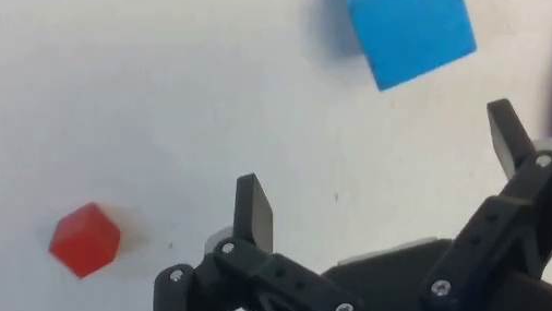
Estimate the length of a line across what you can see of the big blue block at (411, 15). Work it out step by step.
True size ≈ 4.9 cm
Endpoints: (355, 31), (464, 1)
Size in pixels = √((464 - 355)² + (31 - 1)²) = 113 px
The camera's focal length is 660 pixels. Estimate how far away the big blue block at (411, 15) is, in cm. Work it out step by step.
Depth = focal length × true size / size in pixels = 660 × 4.9 / 113 = 28.6 cm
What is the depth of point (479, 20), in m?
0.360
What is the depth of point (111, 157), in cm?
40.1
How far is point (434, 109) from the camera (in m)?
0.391
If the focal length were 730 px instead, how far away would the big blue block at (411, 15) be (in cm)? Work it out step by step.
Depth = focal length × true size / size in pixels = 730 × 4.9 / 113 = 31.7 cm
